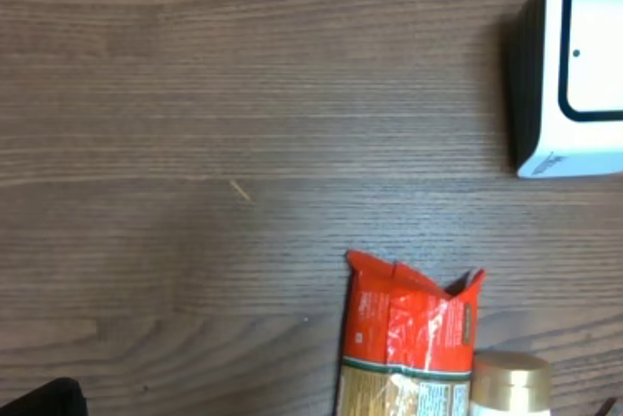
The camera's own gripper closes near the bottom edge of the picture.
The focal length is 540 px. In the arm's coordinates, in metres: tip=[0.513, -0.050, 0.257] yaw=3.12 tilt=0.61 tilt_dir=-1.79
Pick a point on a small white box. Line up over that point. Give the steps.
Small white box: at (597, 45)
Spot straight below the gripper: (307, 328)
Gap right in the picture ≈ 0.161 m
Gap up in the picture ≈ 0.168 m
Picture right, in the arm's axes = (cos(yaw), sin(yaw)) = (cos(3.12), sin(3.12)) = (-1.000, 0.022)
Picture up, in the arm's axes = (-sin(yaw), cos(yaw)) = (-0.022, -1.000)
Move = gap right × picture right + gap up × picture up = 0.161 × (-1.000, 0.022) + 0.168 × (-0.022, -1.000) = (-0.165, -0.164) m
New position = tip + move = (0.513, -0.050) + (-0.165, -0.164) = (0.348, -0.214) m
Distance to move = √((-0.165)² + (-0.164)²) = 0.233 m
Lined up to begin with (within 0.02 m)? 0.233 ≥ 0.02, so no
